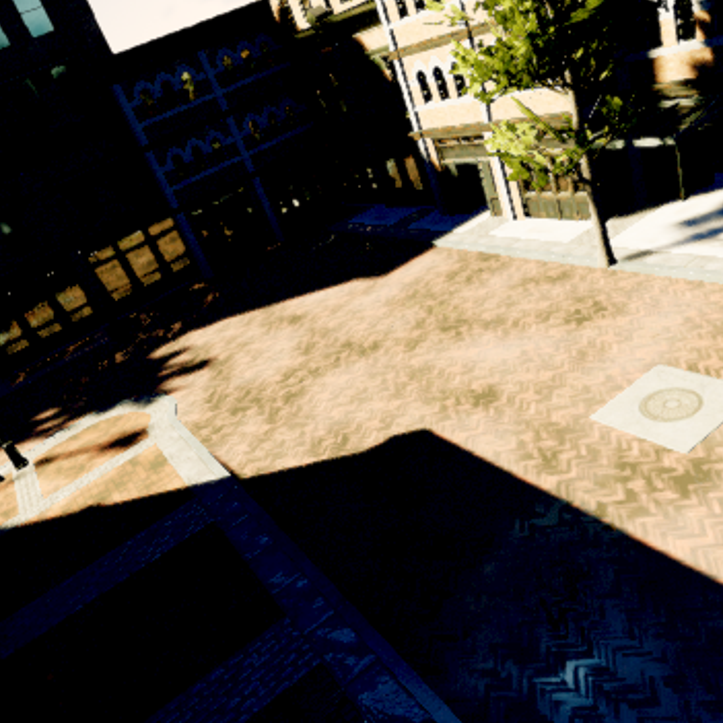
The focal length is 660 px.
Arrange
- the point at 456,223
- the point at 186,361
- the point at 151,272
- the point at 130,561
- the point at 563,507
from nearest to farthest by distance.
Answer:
1. the point at 563,507
2. the point at 130,561
3. the point at 186,361
4. the point at 456,223
5. the point at 151,272

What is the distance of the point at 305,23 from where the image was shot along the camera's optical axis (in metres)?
29.3

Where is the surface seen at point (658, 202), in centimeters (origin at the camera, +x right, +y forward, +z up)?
(895, 2003, 471)

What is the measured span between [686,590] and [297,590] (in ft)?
19.6

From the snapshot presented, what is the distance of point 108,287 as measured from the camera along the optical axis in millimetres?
30290

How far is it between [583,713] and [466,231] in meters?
18.7

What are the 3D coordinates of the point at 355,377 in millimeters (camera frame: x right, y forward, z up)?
(-151, 17367, -485)

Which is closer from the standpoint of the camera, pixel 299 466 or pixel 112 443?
pixel 299 466

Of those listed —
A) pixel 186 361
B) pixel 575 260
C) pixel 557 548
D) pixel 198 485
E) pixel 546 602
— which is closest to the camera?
pixel 546 602

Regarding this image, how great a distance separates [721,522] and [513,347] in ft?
23.7

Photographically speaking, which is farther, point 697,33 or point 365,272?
point 365,272

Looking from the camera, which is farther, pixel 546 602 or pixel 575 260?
pixel 575 260

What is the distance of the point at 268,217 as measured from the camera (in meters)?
32.5

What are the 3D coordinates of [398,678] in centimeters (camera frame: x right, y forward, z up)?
(51, 871, -433)

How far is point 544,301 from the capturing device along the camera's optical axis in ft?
56.8

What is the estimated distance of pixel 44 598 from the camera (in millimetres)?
13354

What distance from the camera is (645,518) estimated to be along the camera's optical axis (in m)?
9.83

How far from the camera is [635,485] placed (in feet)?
34.4

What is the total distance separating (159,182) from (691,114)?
852 inches

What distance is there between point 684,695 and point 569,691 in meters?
1.30

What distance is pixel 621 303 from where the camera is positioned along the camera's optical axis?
1580 cm

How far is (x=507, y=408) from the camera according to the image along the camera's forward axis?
13645mm

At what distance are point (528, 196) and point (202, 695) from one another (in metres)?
18.4
